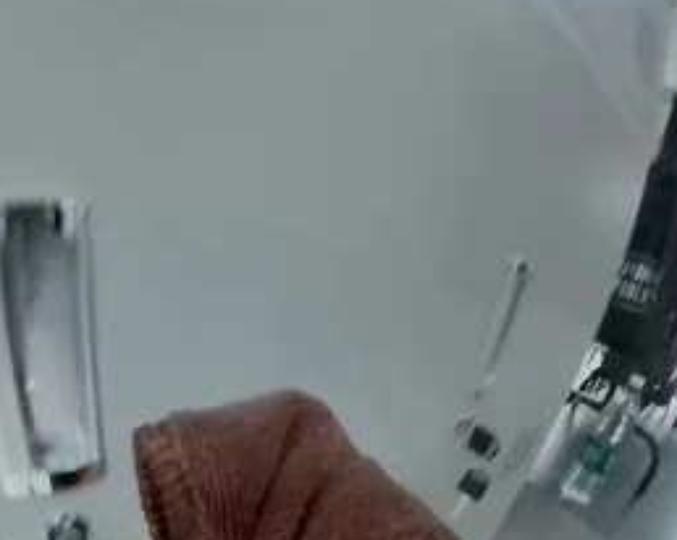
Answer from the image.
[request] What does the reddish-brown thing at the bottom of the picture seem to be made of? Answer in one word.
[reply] Fabric
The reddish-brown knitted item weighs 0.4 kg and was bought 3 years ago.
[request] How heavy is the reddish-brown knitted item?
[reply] The reddish-brown knitted item weighs 0.4 kg.
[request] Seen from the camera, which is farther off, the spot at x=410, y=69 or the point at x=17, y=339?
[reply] the spot at x=410, y=69
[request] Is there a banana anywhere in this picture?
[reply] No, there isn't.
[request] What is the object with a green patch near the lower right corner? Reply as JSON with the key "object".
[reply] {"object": "bottle"}
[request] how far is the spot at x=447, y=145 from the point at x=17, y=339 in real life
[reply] ~218 millimeters
